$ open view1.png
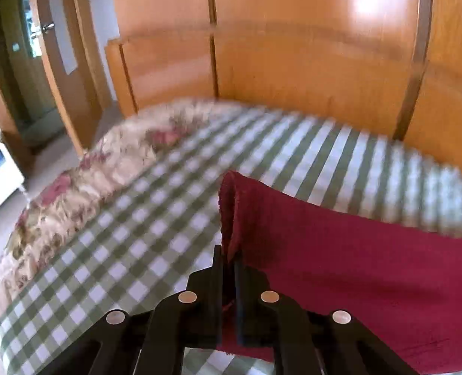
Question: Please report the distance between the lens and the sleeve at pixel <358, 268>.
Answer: The sleeve at pixel <358, 268> sits about 0.150 metres away.

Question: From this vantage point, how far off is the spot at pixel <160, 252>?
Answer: About 0.198 metres.

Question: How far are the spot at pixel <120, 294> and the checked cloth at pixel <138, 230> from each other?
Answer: Around 0.069 metres.

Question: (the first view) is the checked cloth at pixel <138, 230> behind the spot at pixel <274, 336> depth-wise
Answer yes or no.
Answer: yes

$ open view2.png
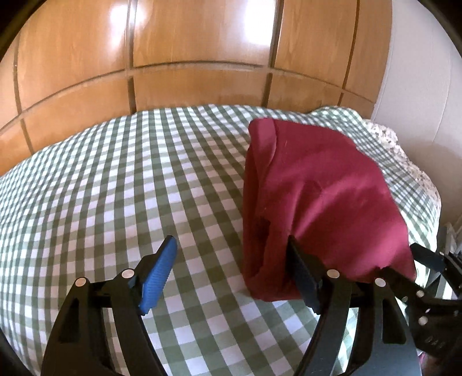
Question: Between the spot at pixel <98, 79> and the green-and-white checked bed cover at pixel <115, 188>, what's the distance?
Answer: 0.350 metres

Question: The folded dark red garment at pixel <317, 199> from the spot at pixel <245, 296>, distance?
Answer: That's roughly 0.103 metres.

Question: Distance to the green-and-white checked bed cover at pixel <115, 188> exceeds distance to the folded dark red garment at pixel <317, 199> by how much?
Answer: Approximately 0.090 metres.

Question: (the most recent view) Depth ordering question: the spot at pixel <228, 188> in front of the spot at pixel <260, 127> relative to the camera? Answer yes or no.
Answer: no

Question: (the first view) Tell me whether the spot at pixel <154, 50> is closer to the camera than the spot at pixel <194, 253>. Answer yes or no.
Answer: no

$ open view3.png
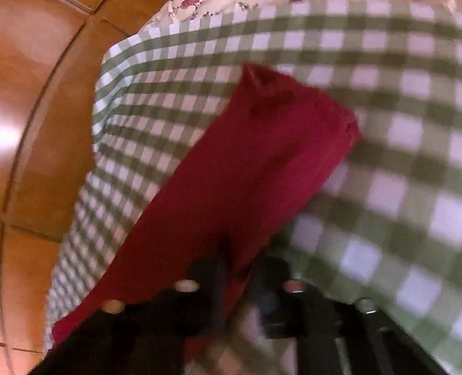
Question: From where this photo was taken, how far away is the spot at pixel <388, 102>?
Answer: Looks like 0.102 metres.

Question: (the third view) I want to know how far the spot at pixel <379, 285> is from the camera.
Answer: The depth is 0.086 metres.

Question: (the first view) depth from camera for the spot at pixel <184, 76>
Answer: Somewhere near 0.410 metres.

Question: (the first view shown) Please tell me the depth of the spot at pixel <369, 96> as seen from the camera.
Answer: Close to 0.259 metres.

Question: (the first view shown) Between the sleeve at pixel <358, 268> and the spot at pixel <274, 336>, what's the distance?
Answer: Roughly 0.125 metres in a straight line.

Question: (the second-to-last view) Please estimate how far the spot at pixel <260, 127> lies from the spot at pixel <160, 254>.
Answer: That's roughly 0.177 metres.

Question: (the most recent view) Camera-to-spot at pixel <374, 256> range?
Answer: 0.091 metres or so.

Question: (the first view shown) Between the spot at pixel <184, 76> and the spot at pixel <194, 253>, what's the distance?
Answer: Roughly 0.354 metres in a straight line.

